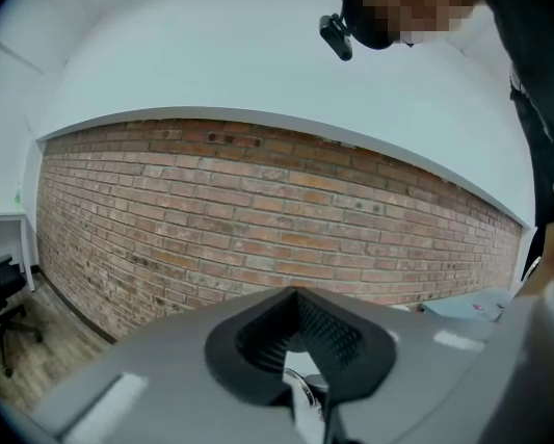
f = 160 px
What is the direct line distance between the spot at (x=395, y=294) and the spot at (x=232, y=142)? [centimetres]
99.6 cm.

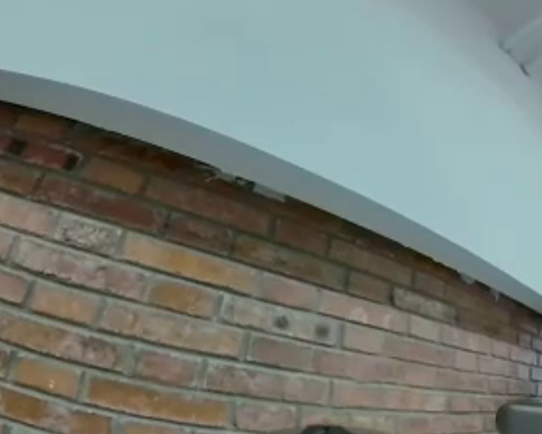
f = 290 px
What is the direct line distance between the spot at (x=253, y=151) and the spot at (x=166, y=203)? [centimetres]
18.1 cm.

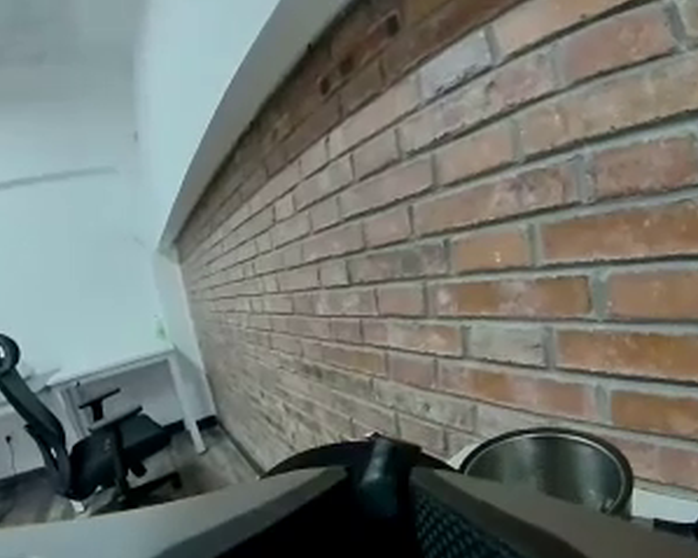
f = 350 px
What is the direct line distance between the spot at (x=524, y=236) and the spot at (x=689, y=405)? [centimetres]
23.6 cm.

